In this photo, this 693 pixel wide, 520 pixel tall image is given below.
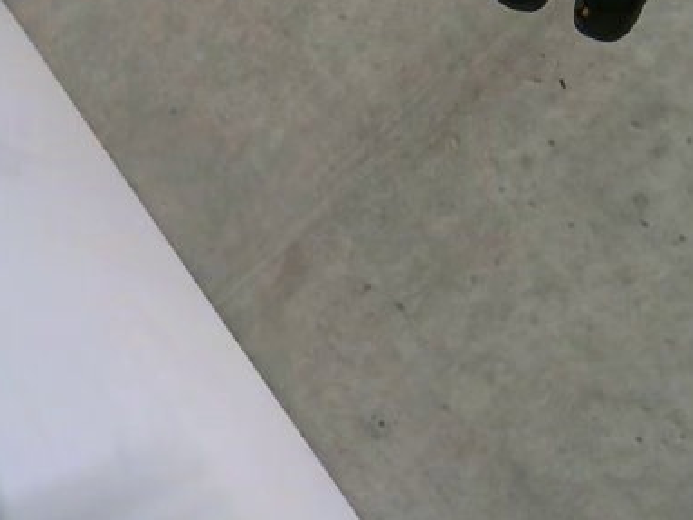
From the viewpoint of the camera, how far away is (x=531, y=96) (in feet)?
2.222

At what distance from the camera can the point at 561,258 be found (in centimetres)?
66.9

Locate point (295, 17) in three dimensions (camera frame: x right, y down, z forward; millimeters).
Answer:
(-56, -267, 765)

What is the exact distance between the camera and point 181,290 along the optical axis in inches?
30.16

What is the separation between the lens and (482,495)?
695mm

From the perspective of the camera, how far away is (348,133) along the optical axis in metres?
0.743

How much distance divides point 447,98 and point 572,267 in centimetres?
20.1

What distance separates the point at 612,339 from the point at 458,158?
0.217 meters

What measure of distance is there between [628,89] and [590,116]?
1.57 inches

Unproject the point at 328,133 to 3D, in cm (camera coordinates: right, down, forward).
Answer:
(-2.0, -13.5, 75.1)

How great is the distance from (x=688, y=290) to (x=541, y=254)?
0.409 feet

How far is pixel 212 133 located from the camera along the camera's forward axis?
31.56 inches

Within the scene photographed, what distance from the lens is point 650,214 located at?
642 millimetres

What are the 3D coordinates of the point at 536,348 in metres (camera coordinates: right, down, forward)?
(0.174, 0.080, 0.677)

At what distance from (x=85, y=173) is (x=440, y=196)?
1.290 ft

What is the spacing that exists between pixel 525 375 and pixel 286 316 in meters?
0.250

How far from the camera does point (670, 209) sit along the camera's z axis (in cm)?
63.6

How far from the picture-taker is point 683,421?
63.5 centimetres
